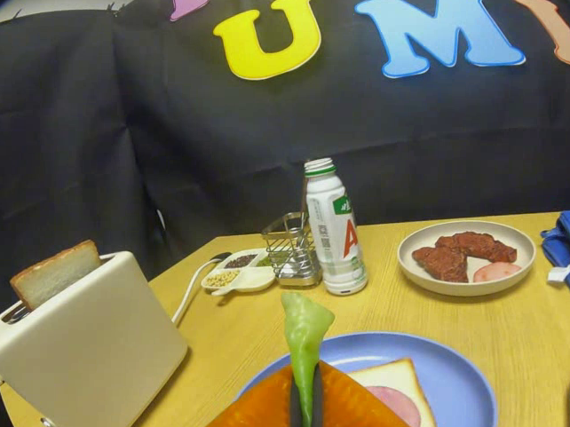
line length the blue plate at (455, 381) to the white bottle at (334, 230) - 9.9 inches.
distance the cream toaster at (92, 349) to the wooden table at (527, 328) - 17.5 inches.
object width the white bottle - 2.3 inches.
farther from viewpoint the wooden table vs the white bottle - The white bottle.
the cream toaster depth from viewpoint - 7.8 inches.
